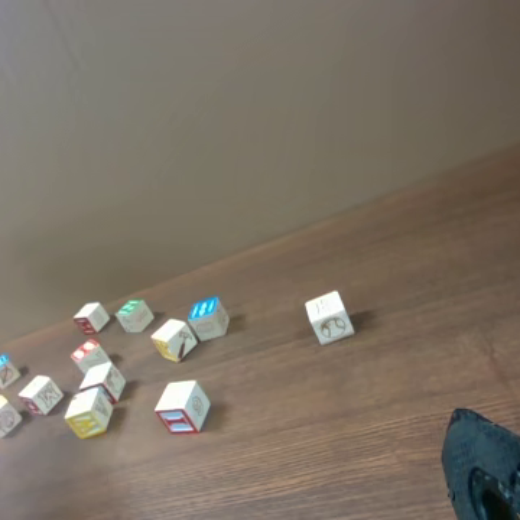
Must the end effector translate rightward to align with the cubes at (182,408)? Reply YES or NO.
NO
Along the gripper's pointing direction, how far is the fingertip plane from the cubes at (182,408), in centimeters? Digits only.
21.1
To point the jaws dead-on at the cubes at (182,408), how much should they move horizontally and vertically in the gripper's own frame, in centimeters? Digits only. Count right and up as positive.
[-2.9, -18.5]
